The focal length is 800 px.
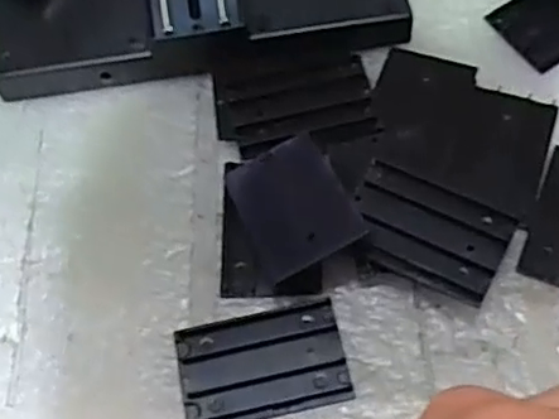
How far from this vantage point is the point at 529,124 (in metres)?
0.300

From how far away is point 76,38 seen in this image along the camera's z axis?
0.319 m

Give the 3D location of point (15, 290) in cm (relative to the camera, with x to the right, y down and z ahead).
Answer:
(-9.4, 2.9, 28.7)

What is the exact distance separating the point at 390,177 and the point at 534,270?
2.34 inches

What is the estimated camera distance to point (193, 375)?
10.43 inches

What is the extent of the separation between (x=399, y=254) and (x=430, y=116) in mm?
65

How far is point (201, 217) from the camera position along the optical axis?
0.296 m

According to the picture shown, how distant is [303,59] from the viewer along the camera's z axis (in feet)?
1.035

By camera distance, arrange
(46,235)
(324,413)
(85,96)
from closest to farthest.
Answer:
(324,413) < (46,235) < (85,96)

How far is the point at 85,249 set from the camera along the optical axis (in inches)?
11.53

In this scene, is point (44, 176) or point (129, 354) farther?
point (44, 176)

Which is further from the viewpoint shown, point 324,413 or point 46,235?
point 46,235

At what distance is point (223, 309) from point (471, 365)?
3.37 inches

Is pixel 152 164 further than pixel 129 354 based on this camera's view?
Yes

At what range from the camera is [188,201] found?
11.80 inches

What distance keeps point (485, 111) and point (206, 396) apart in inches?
5.82

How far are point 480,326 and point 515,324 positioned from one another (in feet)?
0.039

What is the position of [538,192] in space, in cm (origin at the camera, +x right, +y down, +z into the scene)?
(9.4, -0.6, 28.8)

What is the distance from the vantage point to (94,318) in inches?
11.01

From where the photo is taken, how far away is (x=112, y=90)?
0.330 m

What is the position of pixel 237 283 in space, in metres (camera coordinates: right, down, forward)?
(-0.014, 0.026, 0.277)

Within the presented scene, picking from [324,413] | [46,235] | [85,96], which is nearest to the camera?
[324,413]
